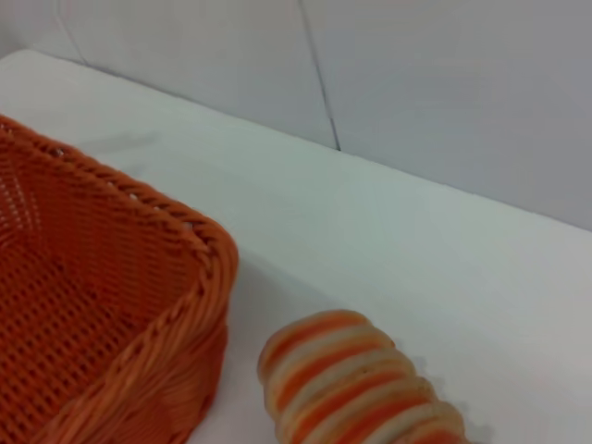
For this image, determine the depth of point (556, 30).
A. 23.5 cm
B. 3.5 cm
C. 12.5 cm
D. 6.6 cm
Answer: A
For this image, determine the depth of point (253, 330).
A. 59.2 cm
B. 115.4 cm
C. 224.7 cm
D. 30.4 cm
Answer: D
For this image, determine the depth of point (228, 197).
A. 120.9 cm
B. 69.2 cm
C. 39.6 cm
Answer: C
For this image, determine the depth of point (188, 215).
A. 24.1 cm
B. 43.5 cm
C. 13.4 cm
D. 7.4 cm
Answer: A
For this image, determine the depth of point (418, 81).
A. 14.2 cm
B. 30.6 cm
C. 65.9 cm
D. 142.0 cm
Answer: B
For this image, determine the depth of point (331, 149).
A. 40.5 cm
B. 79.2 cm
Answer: A
